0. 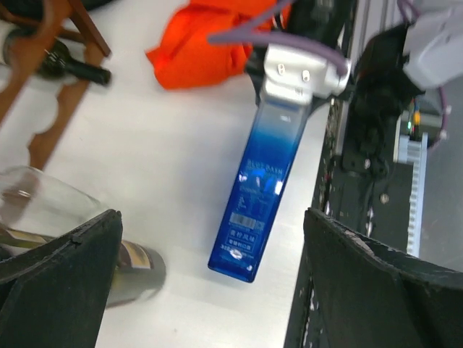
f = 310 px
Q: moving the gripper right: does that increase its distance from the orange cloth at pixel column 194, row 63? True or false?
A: True.
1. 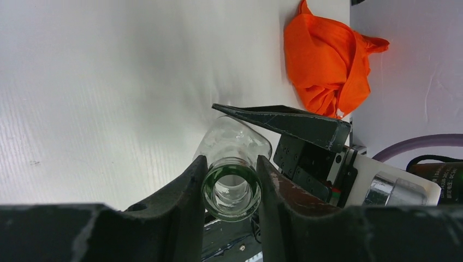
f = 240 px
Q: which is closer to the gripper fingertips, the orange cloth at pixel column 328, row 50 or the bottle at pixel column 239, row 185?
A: The bottle.
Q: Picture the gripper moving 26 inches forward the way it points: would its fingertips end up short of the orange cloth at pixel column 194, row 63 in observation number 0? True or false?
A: False.
